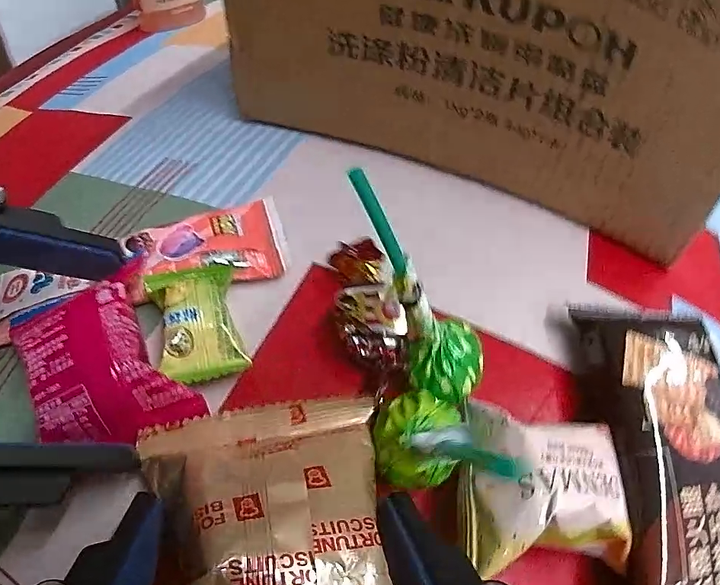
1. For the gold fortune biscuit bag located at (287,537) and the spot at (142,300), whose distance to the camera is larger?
spot at (142,300)
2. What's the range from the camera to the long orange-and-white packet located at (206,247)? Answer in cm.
16.0
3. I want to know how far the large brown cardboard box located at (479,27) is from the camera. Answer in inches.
6.0
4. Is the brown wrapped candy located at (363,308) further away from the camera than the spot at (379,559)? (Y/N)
Y
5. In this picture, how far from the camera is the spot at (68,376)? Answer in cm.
10.7
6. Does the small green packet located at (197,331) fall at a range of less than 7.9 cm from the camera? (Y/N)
N
